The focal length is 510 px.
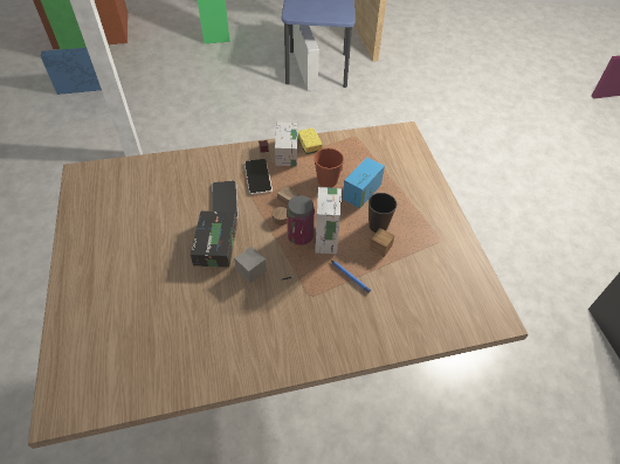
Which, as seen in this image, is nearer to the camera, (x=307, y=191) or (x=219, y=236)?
(x=219, y=236)

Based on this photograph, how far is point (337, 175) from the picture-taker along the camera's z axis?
152.5cm

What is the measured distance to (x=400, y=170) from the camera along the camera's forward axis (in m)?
1.615

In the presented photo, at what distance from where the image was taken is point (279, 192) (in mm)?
1509

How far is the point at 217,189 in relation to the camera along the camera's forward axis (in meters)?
1.537

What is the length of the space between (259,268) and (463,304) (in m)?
0.540

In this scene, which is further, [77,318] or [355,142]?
[355,142]

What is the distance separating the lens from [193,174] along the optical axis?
5.204 feet

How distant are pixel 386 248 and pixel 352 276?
0.400 feet

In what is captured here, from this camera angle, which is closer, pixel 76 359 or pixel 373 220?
pixel 76 359

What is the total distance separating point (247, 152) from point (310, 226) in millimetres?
426

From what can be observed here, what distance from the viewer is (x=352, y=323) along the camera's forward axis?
1.273 m

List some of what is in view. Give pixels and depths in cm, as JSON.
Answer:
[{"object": "block", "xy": [250, 264], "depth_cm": 131.0}, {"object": "cup", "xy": [328, 161], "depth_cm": 156.4}, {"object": "jar", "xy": [300, 220], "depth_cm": 133.0}, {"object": "sponge", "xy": [309, 140], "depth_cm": 164.6}]

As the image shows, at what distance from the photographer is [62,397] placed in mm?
1154

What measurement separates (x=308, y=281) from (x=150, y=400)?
46.6 centimetres

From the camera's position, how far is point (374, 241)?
4.512 feet

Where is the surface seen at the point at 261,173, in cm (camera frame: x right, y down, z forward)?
(-15.0, -18.2, 158.1)

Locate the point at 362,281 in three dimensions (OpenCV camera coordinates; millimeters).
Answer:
(139, 130, 1351)
